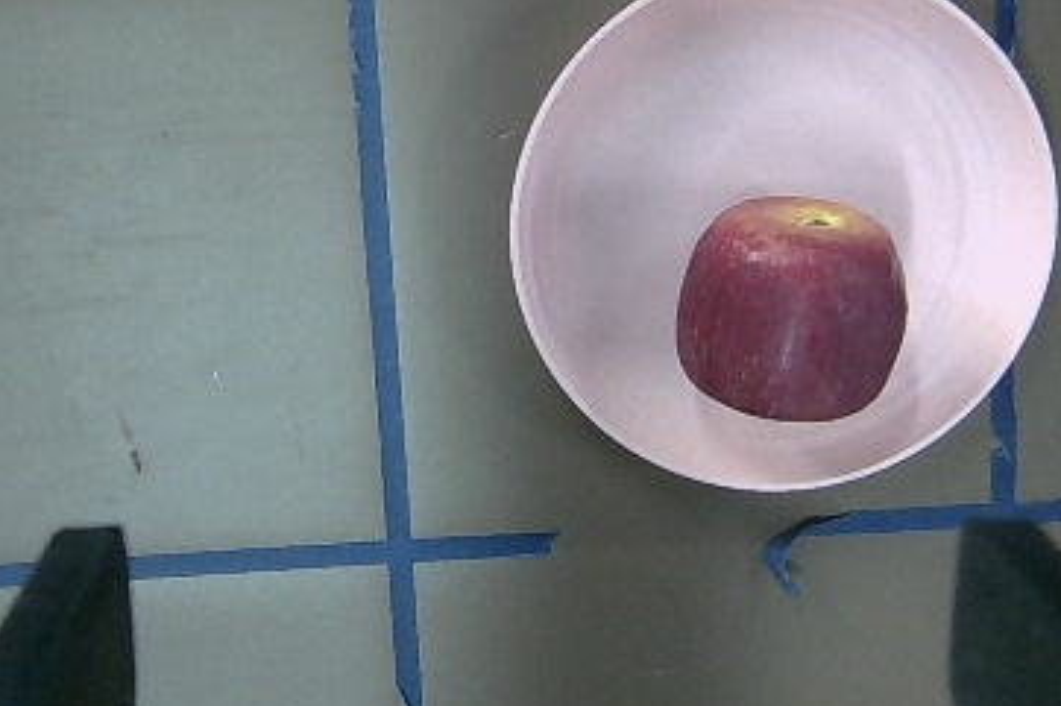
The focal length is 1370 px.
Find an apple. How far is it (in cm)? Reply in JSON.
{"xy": [789, 303], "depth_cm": 44.6}
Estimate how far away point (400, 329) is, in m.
0.53
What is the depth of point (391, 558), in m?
0.55
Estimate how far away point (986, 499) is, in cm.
54.1
